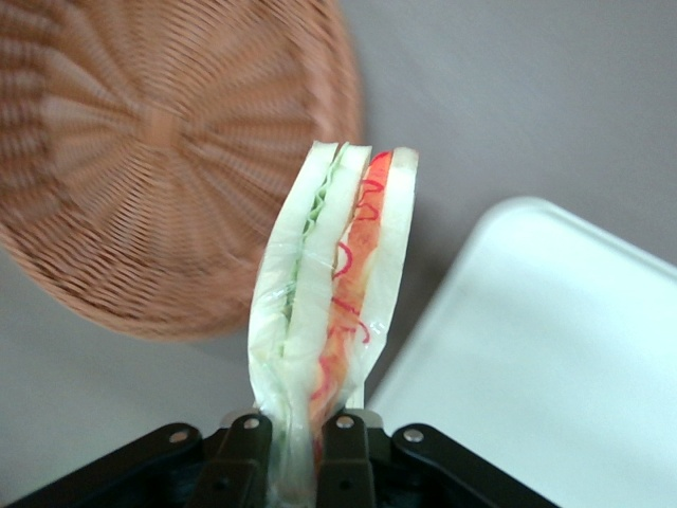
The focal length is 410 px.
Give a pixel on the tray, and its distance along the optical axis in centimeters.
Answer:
(550, 359), 29.4 centimeters

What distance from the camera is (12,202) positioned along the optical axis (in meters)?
0.308

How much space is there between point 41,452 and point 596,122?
0.570m

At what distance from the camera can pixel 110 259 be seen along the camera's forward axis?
32.8 centimetres

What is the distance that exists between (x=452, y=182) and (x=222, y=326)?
18.6cm

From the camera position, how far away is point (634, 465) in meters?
0.299

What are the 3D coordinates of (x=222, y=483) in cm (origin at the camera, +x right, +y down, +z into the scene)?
(-2.5, 4.7, 8.6)

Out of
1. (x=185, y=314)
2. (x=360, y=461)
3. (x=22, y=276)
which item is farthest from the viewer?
(x=22, y=276)

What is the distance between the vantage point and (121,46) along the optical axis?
0.294m

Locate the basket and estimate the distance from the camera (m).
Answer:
(159, 170), 0.310 m

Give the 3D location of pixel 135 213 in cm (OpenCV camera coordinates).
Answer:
(-16.2, -3.6, 32.1)

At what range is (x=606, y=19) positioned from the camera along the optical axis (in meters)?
0.242

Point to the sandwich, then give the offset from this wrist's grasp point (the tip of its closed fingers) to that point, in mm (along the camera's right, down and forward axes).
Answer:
[333,285], offset (10, -44, -26)

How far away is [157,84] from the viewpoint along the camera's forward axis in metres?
0.294

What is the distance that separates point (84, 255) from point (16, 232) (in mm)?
47

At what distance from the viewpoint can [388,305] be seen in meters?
0.137

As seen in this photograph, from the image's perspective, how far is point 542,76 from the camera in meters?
0.256

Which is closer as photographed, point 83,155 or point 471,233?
point 471,233

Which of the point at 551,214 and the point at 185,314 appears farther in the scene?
the point at 185,314

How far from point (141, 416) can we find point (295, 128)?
0.302 meters
